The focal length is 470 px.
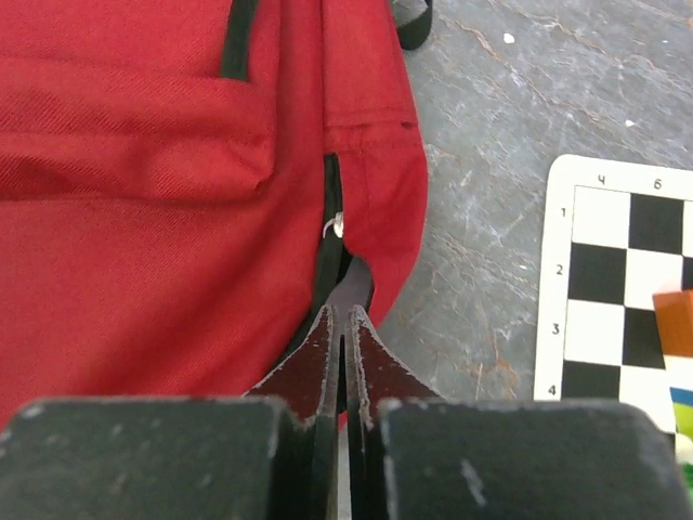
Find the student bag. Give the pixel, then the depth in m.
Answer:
(87, 249), 0.181 m

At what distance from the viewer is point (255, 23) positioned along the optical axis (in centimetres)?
21.0

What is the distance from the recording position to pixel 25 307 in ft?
0.575

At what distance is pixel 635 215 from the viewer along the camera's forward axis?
300 mm

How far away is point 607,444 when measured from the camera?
0.032 m

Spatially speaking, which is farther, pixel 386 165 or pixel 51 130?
pixel 386 165

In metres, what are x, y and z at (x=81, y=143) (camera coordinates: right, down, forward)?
(-0.099, -0.043, 0.175)

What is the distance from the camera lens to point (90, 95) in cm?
17.3

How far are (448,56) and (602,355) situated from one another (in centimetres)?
21.5

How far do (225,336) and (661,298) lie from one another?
0.262m

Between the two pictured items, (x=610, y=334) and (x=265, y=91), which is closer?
(x=265, y=91)

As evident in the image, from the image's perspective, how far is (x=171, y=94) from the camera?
18.0cm

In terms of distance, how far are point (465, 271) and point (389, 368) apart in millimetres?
209

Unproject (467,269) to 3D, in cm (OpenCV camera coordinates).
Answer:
(7.5, 0.6, 29.1)

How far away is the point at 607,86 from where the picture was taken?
1.020 ft

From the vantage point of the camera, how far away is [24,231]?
0.178 m

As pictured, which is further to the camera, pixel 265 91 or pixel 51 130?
pixel 265 91

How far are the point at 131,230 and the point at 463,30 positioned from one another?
25.0 centimetres
